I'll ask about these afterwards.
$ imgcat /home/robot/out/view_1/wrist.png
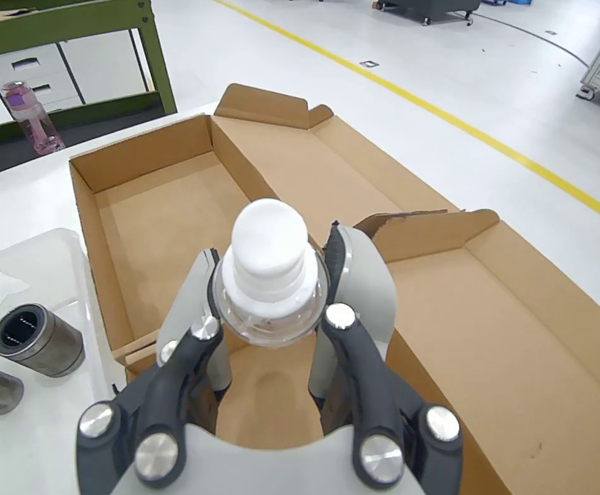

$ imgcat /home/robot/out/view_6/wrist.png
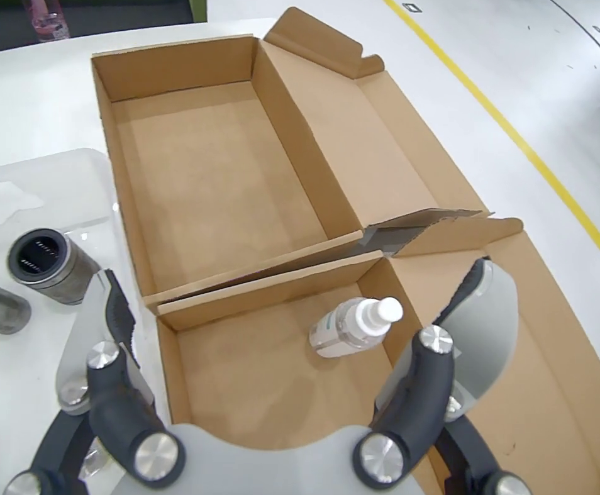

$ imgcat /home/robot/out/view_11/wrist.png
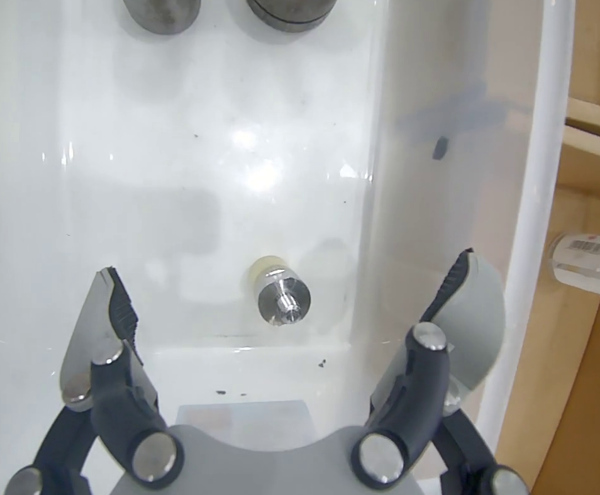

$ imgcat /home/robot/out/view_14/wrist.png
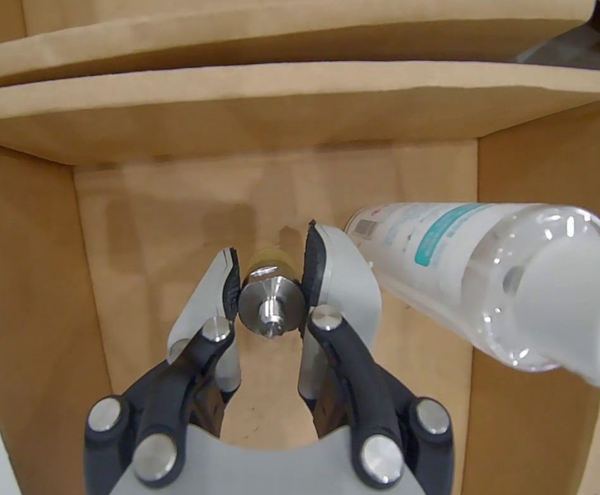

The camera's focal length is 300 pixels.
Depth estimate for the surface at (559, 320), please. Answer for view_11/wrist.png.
About 239 mm
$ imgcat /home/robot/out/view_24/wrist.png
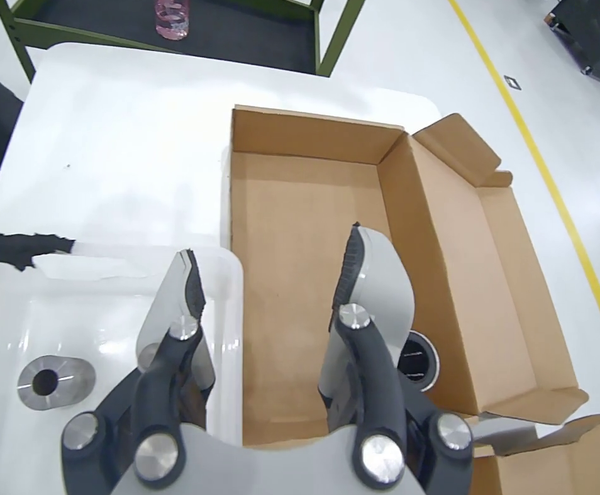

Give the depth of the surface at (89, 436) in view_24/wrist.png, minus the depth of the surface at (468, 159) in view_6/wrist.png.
-1396 mm
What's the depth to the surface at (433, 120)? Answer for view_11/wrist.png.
About 140 mm
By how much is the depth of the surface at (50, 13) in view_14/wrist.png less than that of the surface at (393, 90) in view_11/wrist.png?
50 mm
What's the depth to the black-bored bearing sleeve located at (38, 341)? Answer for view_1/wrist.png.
About 242 mm
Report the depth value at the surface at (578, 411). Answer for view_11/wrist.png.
About 251 mm
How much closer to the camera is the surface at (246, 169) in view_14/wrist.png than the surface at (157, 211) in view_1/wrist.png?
281 mm
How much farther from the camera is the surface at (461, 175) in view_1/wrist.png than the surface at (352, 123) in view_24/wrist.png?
1145 mm
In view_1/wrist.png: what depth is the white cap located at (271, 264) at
About 76 mm
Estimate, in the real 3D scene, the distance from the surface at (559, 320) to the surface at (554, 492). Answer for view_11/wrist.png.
About 170 mm
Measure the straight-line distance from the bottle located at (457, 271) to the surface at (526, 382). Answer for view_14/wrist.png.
About 122 mm
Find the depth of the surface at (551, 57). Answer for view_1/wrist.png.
About 2677 mm
